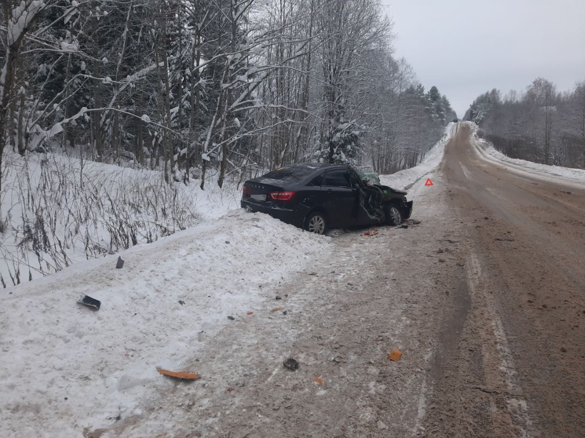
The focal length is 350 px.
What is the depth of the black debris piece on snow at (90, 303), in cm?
374.6
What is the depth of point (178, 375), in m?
3.164
